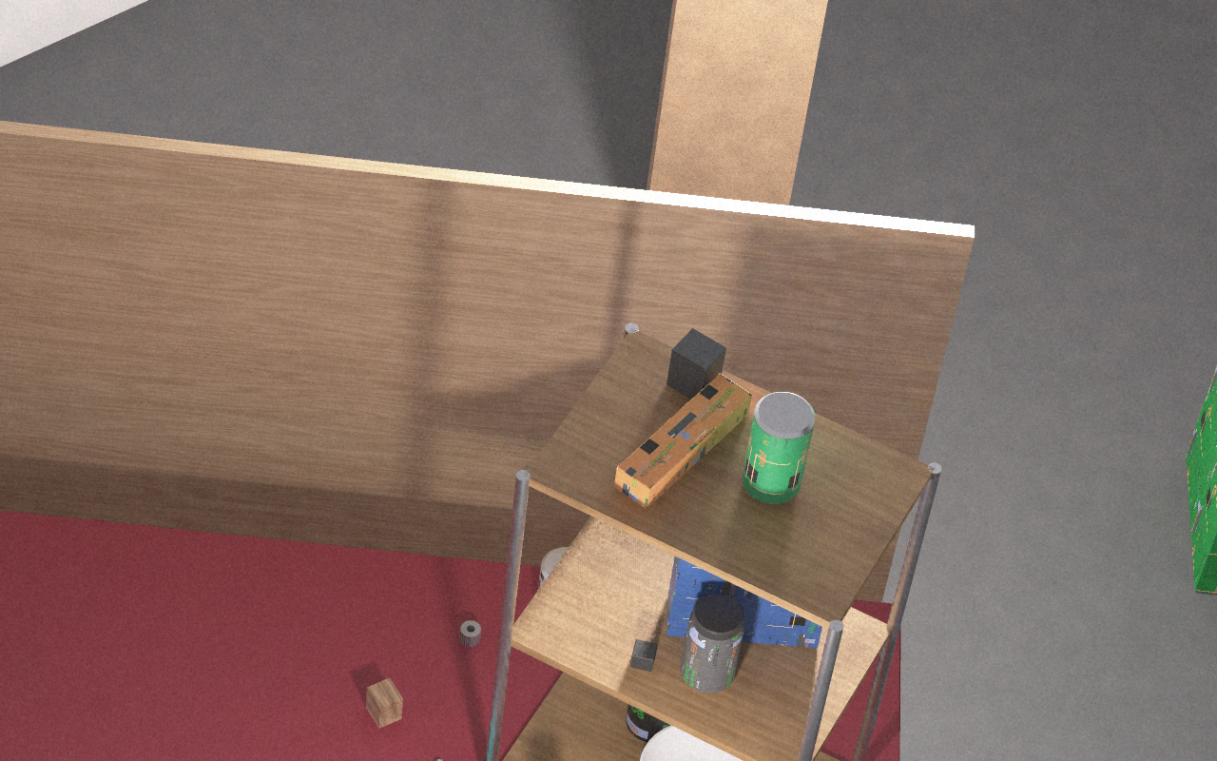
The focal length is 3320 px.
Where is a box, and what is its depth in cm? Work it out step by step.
Pixel: (683, 440)
Edges: (666, 422), (700, 459)
Apparent size = sqrt((700 - 666)^2 + (459 - 422)^2) = 50 px
Physical size: about 5.6 cm
Distance = focal length * physical size / apparent size = 3320 * 5.6 / 50 = 371.8 cm
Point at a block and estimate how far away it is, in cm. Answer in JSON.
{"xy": [384, 703], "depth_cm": 413.2}
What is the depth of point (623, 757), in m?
4.149
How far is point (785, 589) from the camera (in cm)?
358.5
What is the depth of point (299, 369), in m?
4.367
